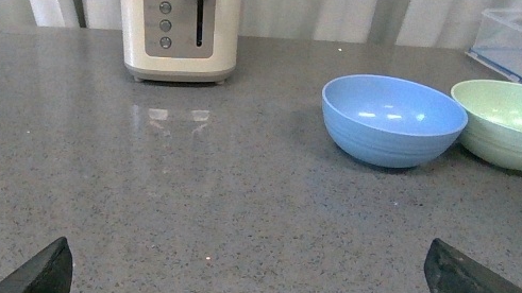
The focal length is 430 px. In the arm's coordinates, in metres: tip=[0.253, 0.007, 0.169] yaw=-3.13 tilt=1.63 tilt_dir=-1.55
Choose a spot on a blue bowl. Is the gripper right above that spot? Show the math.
Blue bowl: pixel (390, 121)
Going straight down, the gripper lands: below the picture
Offset right in the picture: about 0.193 m
Offset up in the picture: about 0.345 m
Picture right, in the arm's axes = (cos(yaw), sin(yaw)) = (cos(-3.13), sin(-3.13)) = (-1.000, -0.012)
Picture up, in the arm's axes = (-sin(yaw), cos(yaw)) = (0.012, -1.000)
Move = offset right * picture right + offset up * picture up = 0.193 * (-1.000, -0.012) + 0.345 * (0.012, -1.000) = (-0.189, -0.347) m
Goal = tip + move = (0.253, 0.007) + (-0.189, -0.347) = (0.064, -0.340) m
Length of the move = sqrt((-0.189)^2 + (-0.347)^2) = 0.395 m
Lined up (within 0.02 m)? 0.395 >= 0.02, so no
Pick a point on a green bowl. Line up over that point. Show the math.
Green bowl: pixel (504, 132)
Going straight down, the gripper lands: below the picture
Offset right in the picture: about 0.263 m
Offset up in the picture: about 0.270 m
Picture right, in the arm's axes = (cos(yaw), sin(yaw)) = (cos(-3.13), sin(-3.13)) = (-1.000, -0.012)
Picture up, in the arm's axes = (-sin(yaw), cos(yaw)) = (0.012, -1.000)
Move = offset right * picture right + offset up * picture up = 0.263 * (-1.000, -0.012) + 0.270 * (0.012, -1.000) = (-0.260, -0.273) m
Goal = tip + move = (0.253, 0.007) + (-0.260, -0.273) = (-0.007, -0.266) m
Length of the move = sqrt((-0.260)^2 + (-0.273)^2) = 0.377 m
Lined up to begin with (within 0.02 m)? 0.377 >= 0.02, so no
